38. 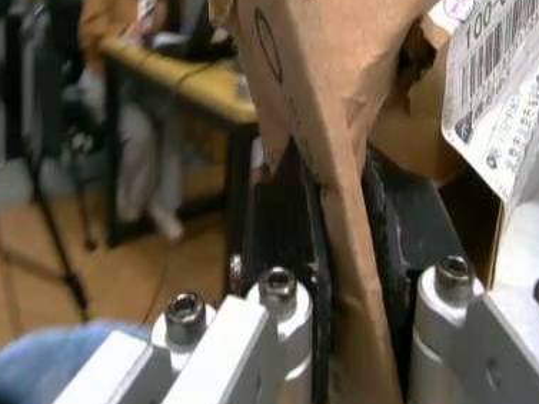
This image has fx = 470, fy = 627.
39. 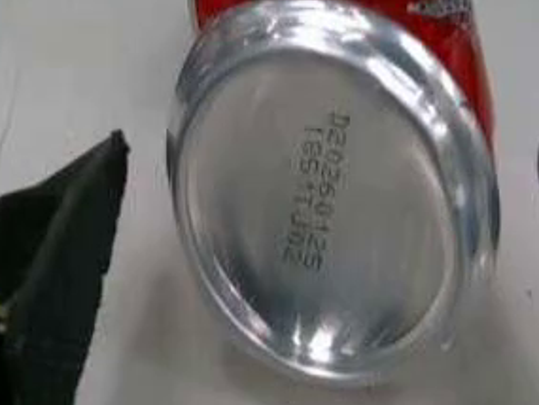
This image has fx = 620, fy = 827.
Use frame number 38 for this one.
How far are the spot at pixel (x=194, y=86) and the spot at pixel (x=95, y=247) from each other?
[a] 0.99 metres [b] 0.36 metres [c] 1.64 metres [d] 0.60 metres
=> [a] 0.99 metres
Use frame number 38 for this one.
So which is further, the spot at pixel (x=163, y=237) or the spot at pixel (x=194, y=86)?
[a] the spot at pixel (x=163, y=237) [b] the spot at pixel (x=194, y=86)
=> [a] the spot at pixel (x=163, y=237)
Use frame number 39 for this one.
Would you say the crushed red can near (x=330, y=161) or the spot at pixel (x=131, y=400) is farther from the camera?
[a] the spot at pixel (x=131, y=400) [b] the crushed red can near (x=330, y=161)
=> [a] the spot at pixel (x=131, y=400)
